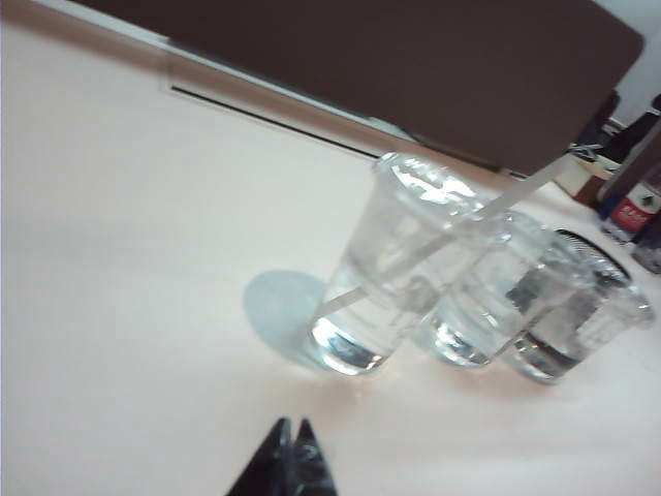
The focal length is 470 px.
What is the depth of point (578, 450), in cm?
40.1
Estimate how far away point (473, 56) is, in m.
0.804
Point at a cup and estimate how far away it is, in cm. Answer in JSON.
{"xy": [418, 233], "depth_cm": 27.1}
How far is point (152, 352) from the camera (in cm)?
28.6
